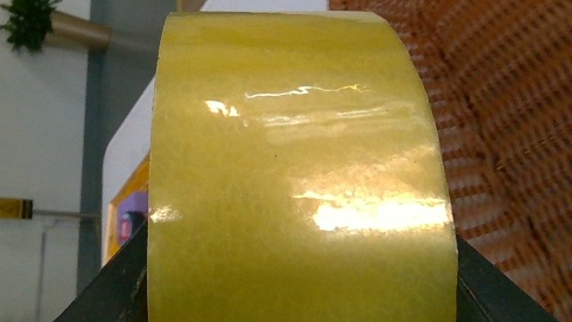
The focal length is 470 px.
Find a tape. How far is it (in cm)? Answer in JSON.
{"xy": [302, 210], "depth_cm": 7.2}
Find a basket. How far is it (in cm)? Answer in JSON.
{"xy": [514, 58], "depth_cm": 28.0}
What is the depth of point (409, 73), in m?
0.086
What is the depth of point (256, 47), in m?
0.088
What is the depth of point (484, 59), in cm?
29.6
